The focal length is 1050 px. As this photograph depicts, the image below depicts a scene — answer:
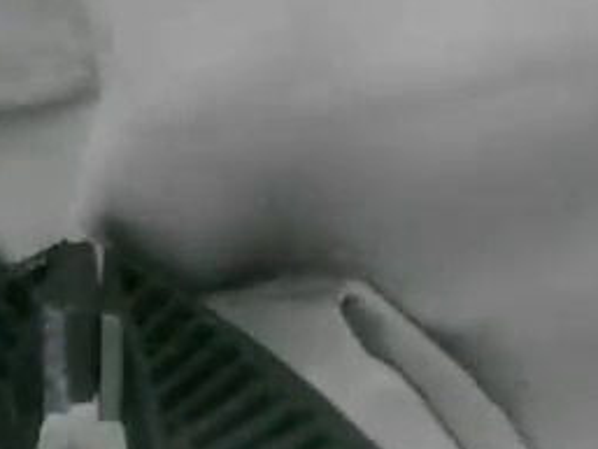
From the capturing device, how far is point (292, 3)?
0.373ft

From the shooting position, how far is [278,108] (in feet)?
0.397

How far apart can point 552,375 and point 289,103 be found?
0.172ft

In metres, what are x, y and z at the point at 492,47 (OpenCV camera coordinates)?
(0.021, -0.020, 0.118)

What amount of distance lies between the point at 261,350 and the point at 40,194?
1.39 inches

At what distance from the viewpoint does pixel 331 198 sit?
5.09 inches

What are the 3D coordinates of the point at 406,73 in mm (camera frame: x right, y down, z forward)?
(12, -17, 120)

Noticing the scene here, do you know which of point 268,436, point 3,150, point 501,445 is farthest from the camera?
point 501,445

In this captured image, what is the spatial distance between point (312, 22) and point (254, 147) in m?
0.017

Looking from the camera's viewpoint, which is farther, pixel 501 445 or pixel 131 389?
pixel 501 445

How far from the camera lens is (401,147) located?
0.412 ft

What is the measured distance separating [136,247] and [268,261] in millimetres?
17

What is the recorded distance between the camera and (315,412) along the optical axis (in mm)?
103

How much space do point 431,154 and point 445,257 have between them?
0.015 meters

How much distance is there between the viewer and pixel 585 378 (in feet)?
0.475

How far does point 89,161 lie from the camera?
124mm

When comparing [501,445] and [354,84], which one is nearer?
[354,84]

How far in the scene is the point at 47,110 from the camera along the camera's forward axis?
0.397 ft

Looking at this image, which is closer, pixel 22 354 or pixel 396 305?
pixel 22 354

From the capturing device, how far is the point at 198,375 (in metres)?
0.108

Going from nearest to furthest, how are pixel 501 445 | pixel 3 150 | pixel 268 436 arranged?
1. pixel 268 436
2. pixel 3 150
3. pixel 501 445

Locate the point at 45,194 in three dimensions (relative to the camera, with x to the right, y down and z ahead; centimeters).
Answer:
(-3.1, -0.3, 12.6)

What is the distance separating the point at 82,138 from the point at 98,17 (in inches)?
0.62
